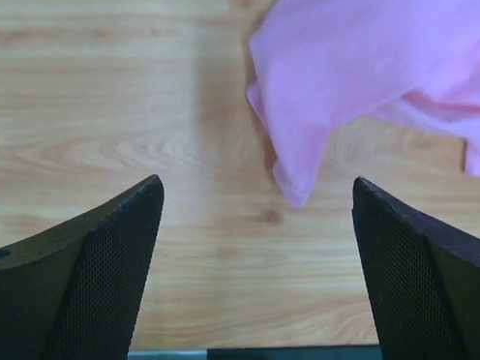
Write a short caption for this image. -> Gripper approaching a pink cloth
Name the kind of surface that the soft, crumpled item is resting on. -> A light wood-grain surface
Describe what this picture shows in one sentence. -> A crumpled pinkish-purple cloth lies on a light wood-grain surface, with two dark gripper fingers reaching in from the lower corners.
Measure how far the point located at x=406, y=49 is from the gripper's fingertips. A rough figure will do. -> about 15 centimeters
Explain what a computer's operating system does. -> It manages the computer's hardware and lets other programs run on it.
